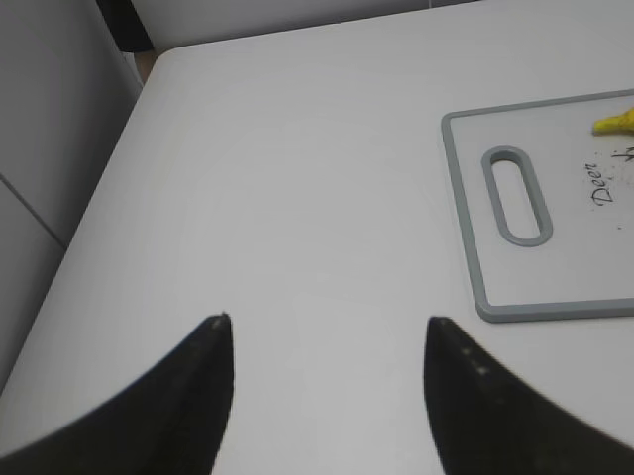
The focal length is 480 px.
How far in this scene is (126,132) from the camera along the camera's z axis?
58.6 centimetres

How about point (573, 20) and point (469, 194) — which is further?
point (573, 20)

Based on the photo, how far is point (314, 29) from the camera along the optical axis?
0.65m

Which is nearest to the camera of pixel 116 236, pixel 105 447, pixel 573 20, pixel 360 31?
pixel 105 447

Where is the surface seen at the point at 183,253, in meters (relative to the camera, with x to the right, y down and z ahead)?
(-0.125, 0.028, 0.446)

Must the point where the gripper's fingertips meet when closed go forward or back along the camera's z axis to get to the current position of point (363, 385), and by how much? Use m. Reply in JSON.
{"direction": "forward", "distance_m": 0.219}

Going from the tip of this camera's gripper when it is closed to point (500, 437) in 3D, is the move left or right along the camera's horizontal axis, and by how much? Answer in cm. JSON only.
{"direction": "right", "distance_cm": 2.4}

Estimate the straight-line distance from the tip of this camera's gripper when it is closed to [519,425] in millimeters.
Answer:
55

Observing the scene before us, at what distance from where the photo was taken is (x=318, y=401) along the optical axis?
33.7 cm

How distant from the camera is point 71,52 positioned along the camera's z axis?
56.4 centimetres

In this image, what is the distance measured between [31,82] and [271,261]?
1.006ft

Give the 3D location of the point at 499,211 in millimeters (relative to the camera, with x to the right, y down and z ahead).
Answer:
(149, -10, 406)

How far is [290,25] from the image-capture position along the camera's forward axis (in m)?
0.66

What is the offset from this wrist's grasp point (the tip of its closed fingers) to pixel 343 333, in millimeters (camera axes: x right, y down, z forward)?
(15, 51, 246)

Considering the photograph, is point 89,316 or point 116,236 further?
point 116,236

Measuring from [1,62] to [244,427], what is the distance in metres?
0.39

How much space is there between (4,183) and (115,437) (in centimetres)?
44.8

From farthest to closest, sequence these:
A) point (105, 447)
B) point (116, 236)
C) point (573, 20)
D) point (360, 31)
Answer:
1. point (360, 31)
2. point (573, 20)
3. point (116, 236)
4. point (105, 447)

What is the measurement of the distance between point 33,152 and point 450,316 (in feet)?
1.36

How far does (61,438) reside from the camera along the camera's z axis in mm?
70

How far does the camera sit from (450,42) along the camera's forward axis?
0.58 m

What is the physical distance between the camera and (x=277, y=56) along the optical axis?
2.063ft

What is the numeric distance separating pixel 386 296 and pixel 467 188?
0.13 m

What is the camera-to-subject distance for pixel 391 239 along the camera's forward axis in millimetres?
412

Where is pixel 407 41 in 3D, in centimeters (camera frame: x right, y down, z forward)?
(10.7, -22.2, 59.5)

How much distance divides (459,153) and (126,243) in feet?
1.07
